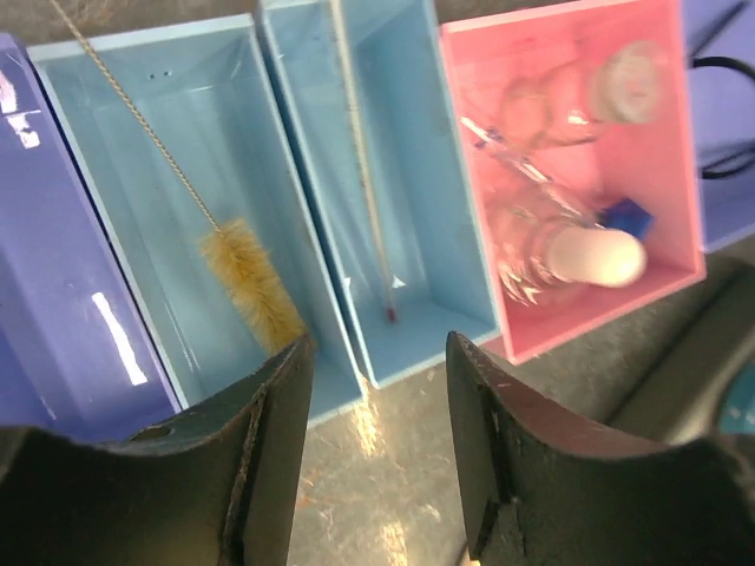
**From the point of view of a person staring straight into this camera, is the purple bin at 83,376 toward their left or right?
(A) left (B) right**
(B)

**If you covered the left half of this photo with your hand, would most of the purple bin at 83,376 still be visible?
(A) no (B) yes**
(A)

